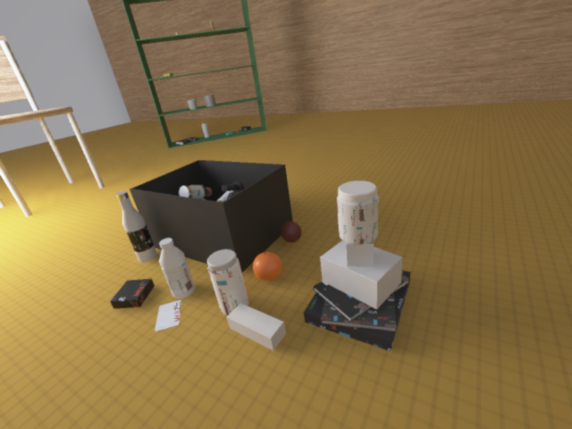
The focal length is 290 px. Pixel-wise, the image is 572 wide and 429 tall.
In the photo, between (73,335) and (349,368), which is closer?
(349,368)

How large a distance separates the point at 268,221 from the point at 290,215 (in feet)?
0.424

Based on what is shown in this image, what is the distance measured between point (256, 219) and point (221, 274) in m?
0.259

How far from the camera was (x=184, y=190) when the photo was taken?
96.5cm

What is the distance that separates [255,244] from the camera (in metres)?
0.853

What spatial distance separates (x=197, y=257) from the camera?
89.2 centimetres

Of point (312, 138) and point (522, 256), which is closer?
point (522, 256)

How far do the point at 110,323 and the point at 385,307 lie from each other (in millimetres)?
645

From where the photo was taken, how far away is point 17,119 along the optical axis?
1370 mm

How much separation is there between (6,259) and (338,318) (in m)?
1.243

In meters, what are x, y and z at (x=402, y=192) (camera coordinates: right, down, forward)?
(0.460, -0.086, 1.146)

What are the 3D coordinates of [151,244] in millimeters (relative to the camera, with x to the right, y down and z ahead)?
(-432, 96, 933)

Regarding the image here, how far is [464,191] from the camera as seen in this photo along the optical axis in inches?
42.67

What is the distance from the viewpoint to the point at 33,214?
1.472m

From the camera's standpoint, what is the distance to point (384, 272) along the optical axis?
0.561 metres

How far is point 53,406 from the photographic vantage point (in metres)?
0.535
